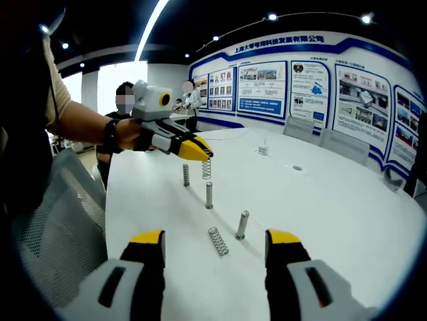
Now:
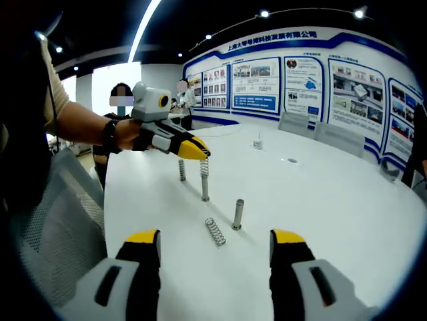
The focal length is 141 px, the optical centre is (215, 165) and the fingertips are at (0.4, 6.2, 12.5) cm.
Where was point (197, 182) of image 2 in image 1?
[201, 189]
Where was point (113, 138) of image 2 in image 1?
[113, 137]
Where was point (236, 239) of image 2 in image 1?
[239, 249]
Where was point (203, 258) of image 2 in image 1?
[205, 267]
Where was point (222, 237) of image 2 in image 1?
[225, 248]
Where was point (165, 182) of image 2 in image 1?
[168, 186]
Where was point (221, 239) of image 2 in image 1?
[224, 249]
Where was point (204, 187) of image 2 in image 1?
[208, 195]
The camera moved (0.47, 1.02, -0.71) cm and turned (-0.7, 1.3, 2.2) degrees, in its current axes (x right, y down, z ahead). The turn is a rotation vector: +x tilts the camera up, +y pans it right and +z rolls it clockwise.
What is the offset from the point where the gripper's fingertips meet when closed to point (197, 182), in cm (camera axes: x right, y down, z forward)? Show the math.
In image 1: (201, 189)
Lens distortion: small
Without the rotation = (201, 189) rotated by (0.7, -1.3, -2.2) degrees = (199, 188)
Disparity in y = 188 - 182 = 6 px, too small to triangulate
Depth ≈ 34.8 cm
Right of the camera ≈ -4.6 cm
Down from the camera ≈ 4.3 cm
From the fingertips = (right, down, depth) - fingertips = (-4.6, 4.3, 34.8) - (0.4, 6.2, 12.5) = (-5.0, -1.9, 22.3) cm
Between the fingers? no
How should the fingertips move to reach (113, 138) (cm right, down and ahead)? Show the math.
In image 1: (113, 137)
Lens distortion: too large to triangulate
Depth ≈ 22.9 cm
Right of the camera ≈ -21.1 cm
Down from the camera ≈ -5.6 cm
From the fingertips = (right, down, depth) - fingertips = (-21.1, -5.6, 22.9) - (0.4, 6.2, 12.5) = (-21.5, -11.8, 10.4) cm
Between the fingers? no
